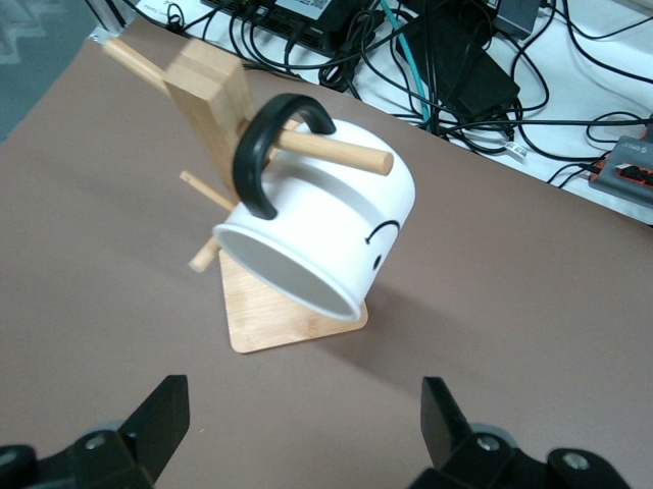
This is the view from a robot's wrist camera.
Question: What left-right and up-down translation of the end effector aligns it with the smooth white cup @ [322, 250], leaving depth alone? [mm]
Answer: Right by 7 millimeters / up by 59 millimeters

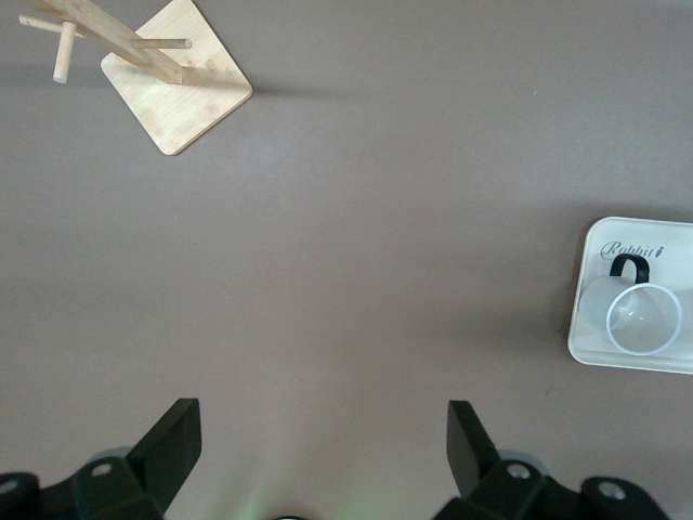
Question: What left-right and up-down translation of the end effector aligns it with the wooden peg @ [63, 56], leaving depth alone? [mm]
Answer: Left by 250 millimeters / up by 231 millimeters

